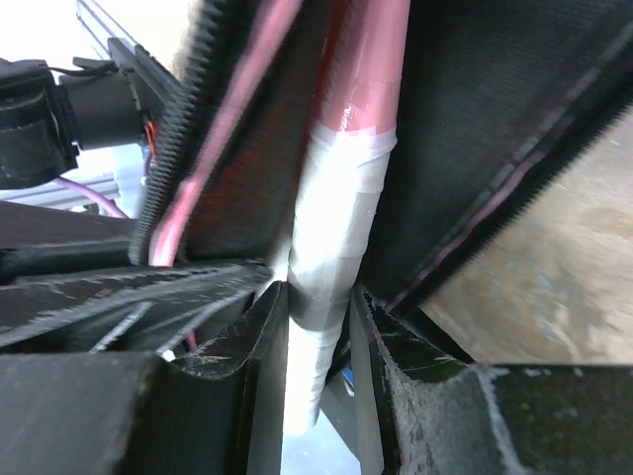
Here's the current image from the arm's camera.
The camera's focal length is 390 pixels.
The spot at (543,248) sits 0.106 meters from the camera.
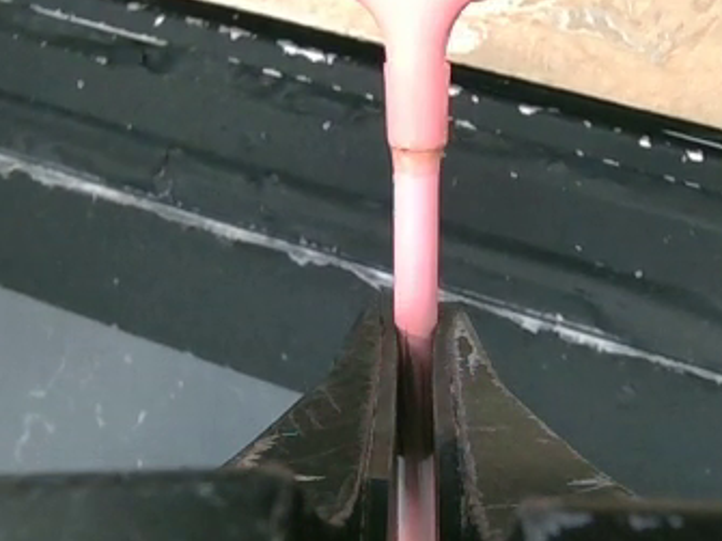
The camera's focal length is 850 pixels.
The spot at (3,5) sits 0.279 meters from the camera.
